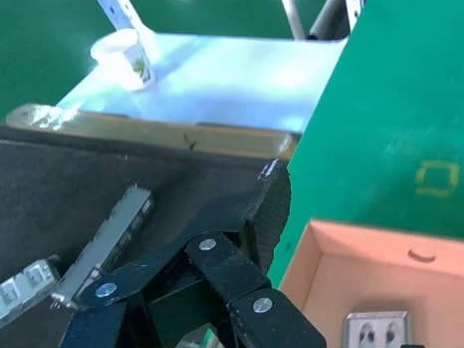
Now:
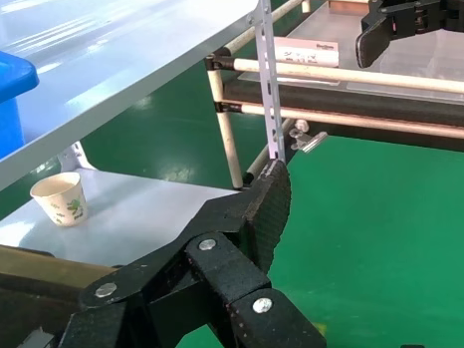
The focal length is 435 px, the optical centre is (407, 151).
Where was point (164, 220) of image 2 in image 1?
[235, 80]
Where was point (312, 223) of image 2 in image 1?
[413, 56]
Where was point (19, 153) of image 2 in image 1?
out of view
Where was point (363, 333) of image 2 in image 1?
out of view
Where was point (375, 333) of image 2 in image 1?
out of view
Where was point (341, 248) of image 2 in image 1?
[455, 80]
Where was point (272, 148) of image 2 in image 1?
out of view
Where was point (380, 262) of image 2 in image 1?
out of view
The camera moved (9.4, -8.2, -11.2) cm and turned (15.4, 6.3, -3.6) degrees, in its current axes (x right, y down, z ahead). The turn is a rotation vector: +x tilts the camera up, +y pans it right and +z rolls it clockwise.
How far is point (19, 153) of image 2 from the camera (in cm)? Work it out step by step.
Match in image 1: out of view, so can't triangulate
Estimated depth ~ 30.0 cm
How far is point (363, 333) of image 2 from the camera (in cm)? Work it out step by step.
Match in image 1: out of view, so can't triangulate
Estimated depth ~ 50.7 cm
